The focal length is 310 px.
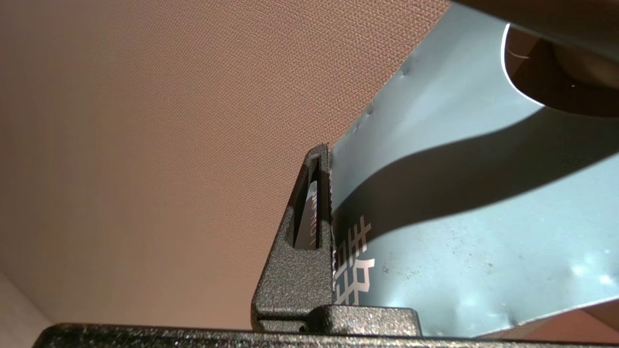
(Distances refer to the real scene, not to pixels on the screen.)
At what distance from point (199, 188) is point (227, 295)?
0.116m

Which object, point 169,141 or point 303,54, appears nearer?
point 303,54

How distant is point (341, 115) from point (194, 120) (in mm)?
114

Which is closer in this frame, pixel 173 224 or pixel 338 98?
pixel 338 98

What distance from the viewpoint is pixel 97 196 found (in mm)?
355

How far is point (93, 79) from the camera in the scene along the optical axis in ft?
0.861

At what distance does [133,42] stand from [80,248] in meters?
0.382

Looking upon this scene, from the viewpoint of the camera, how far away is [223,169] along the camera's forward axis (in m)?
0.226

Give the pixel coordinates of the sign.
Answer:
[459,203]

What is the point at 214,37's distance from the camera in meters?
0.181

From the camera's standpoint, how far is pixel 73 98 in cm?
29.1

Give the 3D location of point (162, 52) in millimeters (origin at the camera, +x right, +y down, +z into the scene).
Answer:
(-100, -81, 208)

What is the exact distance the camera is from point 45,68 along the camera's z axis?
29.4 centimetres

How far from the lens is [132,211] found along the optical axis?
0.328m

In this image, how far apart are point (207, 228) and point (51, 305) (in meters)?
0.755

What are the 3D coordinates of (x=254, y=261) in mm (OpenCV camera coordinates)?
(-46, 70, 254)

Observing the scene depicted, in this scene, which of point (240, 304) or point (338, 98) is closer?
point (338, 98)

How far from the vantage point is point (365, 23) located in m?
0.137
